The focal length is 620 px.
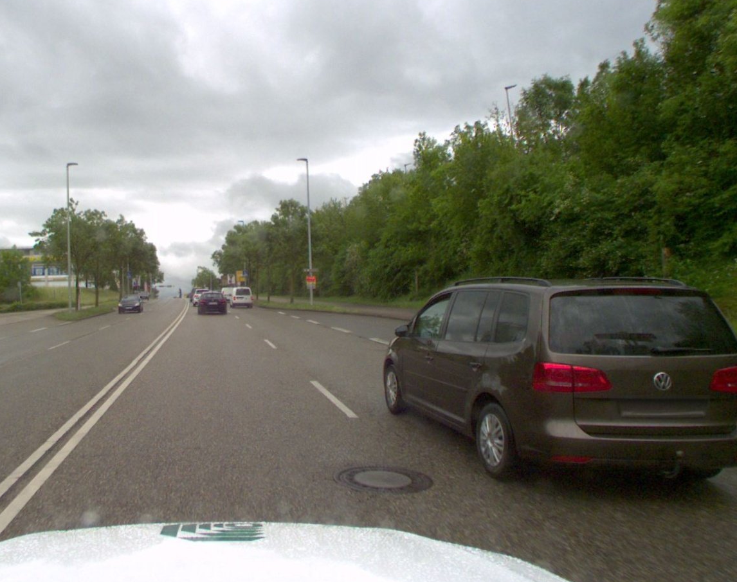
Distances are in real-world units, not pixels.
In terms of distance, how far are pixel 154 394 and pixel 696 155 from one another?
17700mm

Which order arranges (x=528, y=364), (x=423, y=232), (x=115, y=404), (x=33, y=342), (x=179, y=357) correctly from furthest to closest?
(x=423, y=232), (x=33, y=342), (x=179, y=357), (x=115, y=404), (x=528, y=364)

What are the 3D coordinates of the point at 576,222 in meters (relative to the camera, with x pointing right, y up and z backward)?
(6.32, 2.20, -22.80)

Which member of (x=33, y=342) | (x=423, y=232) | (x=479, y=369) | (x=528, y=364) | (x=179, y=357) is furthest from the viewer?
(x=423, y=232)

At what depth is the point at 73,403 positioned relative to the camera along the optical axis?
7731mm

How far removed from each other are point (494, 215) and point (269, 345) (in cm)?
1361

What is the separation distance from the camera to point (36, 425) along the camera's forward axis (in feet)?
21.3

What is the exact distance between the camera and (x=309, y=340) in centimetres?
1827

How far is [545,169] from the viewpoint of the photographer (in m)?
24.9

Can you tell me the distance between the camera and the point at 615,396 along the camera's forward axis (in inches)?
175

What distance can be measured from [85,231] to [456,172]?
89.8 feet

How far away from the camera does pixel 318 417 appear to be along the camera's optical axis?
7.40m

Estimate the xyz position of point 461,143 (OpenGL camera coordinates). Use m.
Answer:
(3.87, 6.78, -31.29)

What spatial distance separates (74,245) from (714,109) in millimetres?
37601

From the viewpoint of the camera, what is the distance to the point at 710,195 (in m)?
20.4

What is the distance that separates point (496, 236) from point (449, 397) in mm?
20787

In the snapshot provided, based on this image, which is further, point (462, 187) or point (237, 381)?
point (462, 187)

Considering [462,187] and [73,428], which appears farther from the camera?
[462,187]

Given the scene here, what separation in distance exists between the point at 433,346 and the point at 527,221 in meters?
19.5

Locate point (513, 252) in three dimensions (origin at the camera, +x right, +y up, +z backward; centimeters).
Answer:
(557, 159, -2864)

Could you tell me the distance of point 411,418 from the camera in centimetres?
749

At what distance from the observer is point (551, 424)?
15.4 ft

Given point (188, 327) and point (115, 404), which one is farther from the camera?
point (188, 327)
